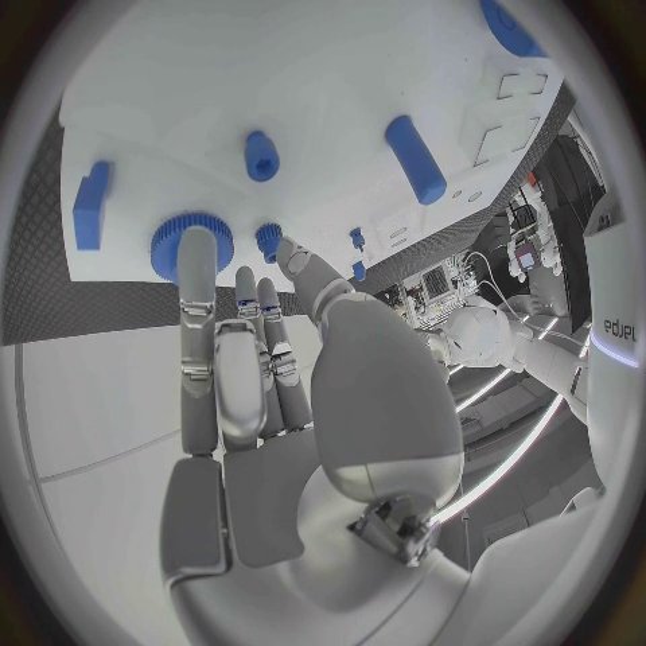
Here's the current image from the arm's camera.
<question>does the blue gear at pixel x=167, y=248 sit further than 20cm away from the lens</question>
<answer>no</answer>
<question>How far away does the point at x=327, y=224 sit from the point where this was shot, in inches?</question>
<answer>6.5</answer>
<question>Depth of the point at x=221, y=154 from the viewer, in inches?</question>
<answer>2.4</answer>
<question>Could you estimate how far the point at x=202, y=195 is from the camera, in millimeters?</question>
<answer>83</answer>
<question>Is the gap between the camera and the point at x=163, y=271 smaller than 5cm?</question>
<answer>no</answer>
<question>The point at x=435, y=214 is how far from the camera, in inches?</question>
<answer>8.0</answer>
